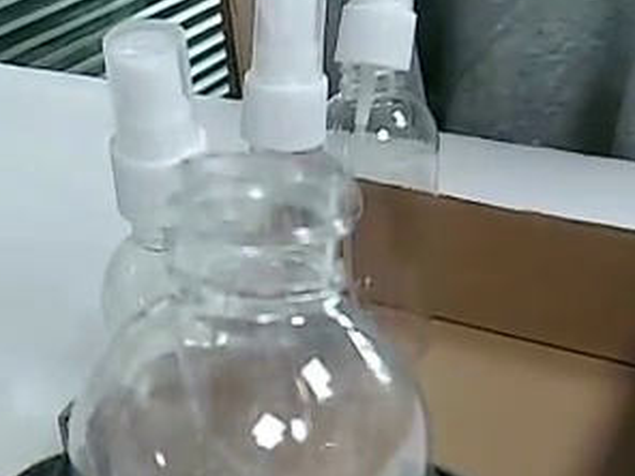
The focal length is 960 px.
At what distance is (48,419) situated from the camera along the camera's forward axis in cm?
33.7

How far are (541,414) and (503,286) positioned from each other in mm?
55

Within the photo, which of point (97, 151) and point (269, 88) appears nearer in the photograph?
point (269, 88)

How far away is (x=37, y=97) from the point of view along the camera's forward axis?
60.2 cm

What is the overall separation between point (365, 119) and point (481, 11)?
0.226 meters

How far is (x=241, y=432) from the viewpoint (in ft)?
0.386

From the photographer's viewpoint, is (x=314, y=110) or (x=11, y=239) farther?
(x=11, y=239)

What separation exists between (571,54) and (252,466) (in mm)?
429

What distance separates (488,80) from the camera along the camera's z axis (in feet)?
1.767

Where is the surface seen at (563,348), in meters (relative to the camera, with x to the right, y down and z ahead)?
(0.092, 0.042, 0.368)

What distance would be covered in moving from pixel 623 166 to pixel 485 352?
7.11 inches

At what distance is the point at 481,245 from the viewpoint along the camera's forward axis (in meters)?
0.366

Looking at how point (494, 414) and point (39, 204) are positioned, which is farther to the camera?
point (39, 204)

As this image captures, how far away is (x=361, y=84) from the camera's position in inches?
12.37

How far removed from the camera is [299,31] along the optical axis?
10.20 inches

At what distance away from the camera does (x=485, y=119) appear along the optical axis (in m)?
0.549

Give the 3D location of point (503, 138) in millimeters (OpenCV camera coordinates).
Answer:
(102, -54, 547)

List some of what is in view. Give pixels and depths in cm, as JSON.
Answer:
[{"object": "cardboard box", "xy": [565, 303], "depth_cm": 36.0}, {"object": "open bottle", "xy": [254, 387], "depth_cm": 11.9}]
